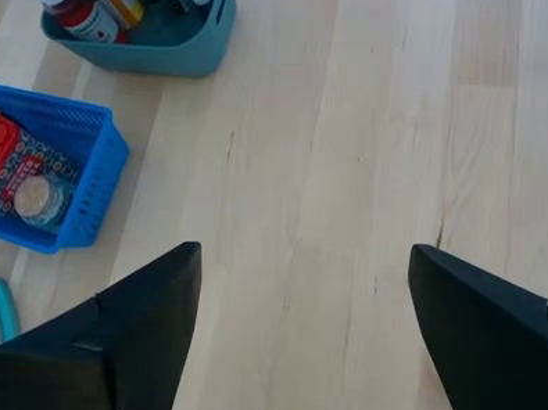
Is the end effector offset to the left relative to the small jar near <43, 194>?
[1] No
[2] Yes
[1]
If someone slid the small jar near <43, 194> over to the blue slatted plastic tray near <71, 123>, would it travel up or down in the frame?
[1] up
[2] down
[1]
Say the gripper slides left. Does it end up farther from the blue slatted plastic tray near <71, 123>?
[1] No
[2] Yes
[1]
